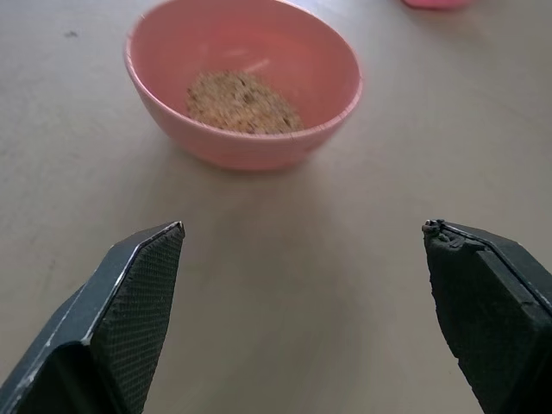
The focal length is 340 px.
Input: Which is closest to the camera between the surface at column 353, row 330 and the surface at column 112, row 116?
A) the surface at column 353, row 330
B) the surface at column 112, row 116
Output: A)
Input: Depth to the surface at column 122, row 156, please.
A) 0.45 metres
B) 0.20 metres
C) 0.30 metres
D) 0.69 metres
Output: B)
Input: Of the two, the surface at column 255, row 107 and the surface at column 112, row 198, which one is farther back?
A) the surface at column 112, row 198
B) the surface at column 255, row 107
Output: B)
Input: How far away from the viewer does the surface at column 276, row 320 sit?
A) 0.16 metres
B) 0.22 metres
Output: A)
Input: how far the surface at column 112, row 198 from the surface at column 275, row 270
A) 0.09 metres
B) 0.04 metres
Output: A)
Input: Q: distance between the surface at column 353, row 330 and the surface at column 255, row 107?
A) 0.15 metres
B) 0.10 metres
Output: A)
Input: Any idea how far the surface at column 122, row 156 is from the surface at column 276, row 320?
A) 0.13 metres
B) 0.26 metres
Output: A)
